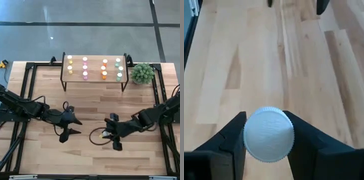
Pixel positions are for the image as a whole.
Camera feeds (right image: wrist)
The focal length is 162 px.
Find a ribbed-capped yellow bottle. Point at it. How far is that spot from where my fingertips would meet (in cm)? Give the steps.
Where the fingertips would meet: pixel (265, 117), depth ≈ 10.9 cm
Ribbed-capped yellow bottle: pixel (268, 134), depth ≈ 8.0 cm
Forward = object depth - fingertip depth = 8.0 - 10.9 = -2.9 cm
Right of the fingertips ≈ -0.2 cm
Down from the fingertips ≈ 0.4 cm
Total distance = sqrt(forward^2 + right^2 + down^2) = sqrt((-2.9)^2 + (-0.2)^2 + 0.4^2) = 2.9 cm
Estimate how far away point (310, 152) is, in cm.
6.4
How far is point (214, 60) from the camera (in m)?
0.365
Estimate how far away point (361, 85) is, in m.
0.282
